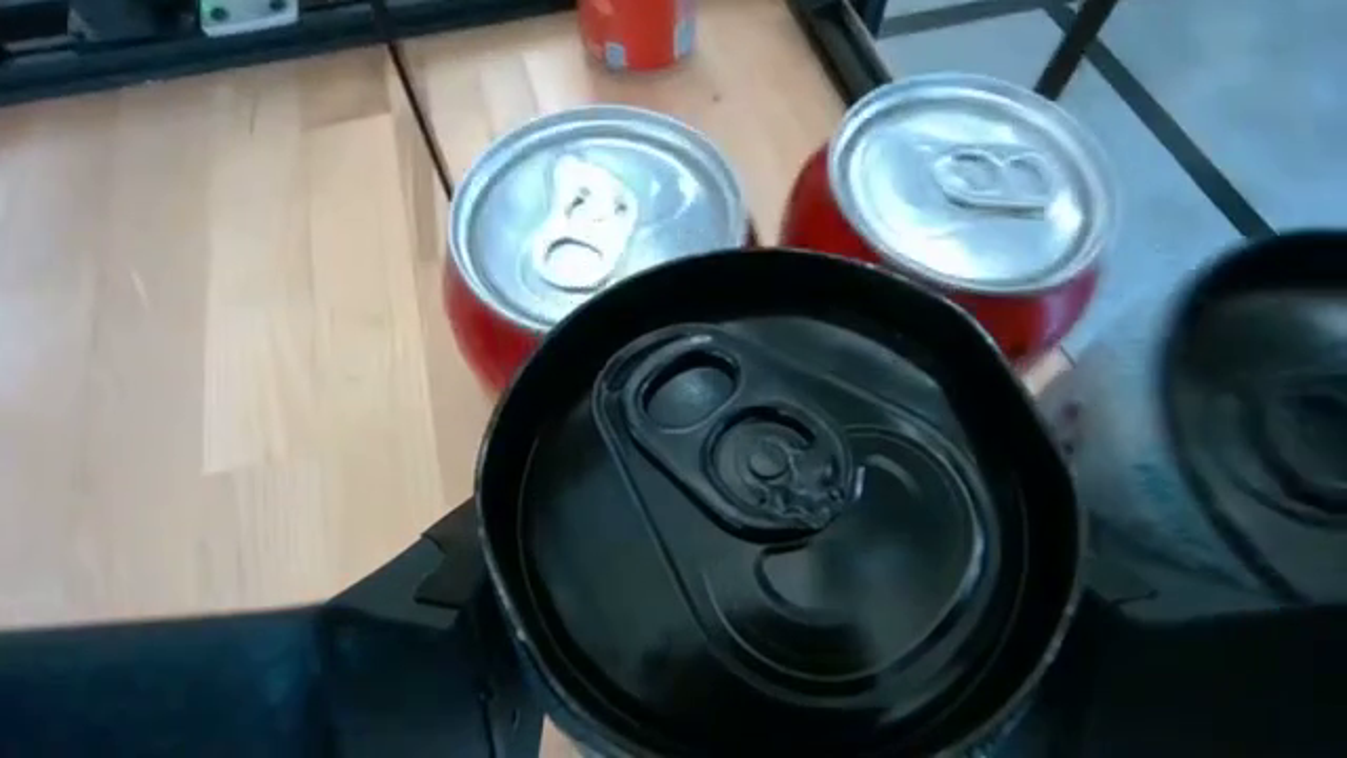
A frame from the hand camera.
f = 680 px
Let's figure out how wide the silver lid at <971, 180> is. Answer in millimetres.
54

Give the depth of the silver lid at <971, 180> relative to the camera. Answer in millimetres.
130

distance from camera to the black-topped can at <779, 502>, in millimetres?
69

